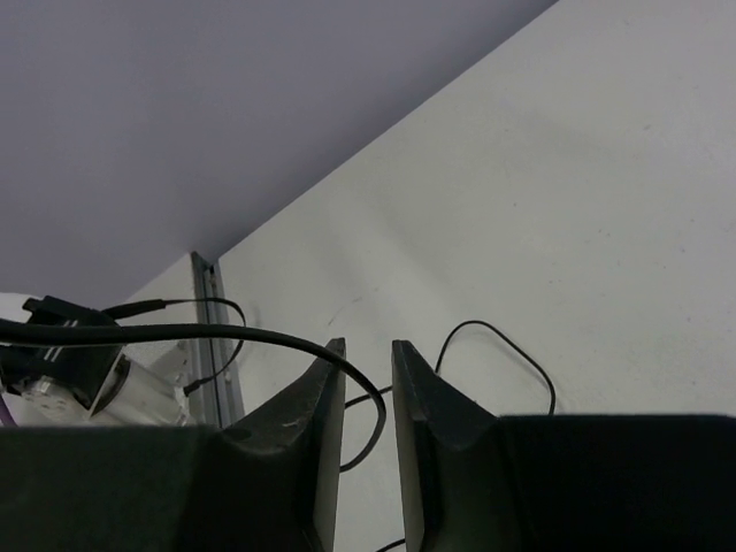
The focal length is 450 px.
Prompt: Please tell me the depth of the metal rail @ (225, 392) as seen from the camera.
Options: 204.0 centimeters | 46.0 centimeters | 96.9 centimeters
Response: 46.0 centimeters

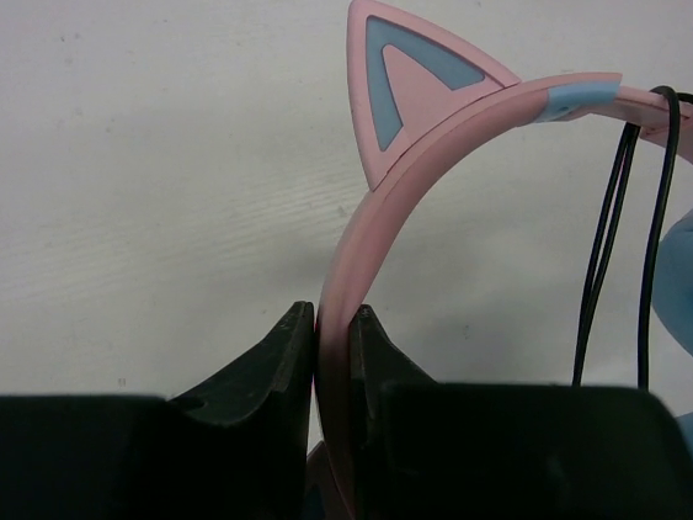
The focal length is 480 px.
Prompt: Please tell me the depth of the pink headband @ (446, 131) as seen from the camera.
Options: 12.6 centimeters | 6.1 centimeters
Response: 12.6 centimeters

